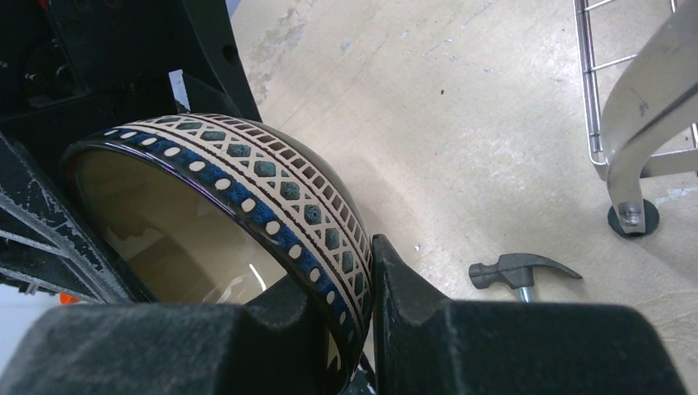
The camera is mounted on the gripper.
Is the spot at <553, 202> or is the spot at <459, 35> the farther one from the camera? The farther one is the spot at <459, 35>.
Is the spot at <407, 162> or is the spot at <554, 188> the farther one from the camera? The farther one is the spot at <407, 162>.
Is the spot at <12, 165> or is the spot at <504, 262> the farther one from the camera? The farther one is the spot at <504, 262>.
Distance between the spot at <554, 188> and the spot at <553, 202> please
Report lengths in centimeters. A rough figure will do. Approximately 1 centimeter.
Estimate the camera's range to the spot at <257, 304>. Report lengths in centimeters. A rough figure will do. Its depth is about 8 centimeters.
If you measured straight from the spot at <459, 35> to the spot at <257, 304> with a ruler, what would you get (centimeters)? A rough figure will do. 31 centimeters or so.
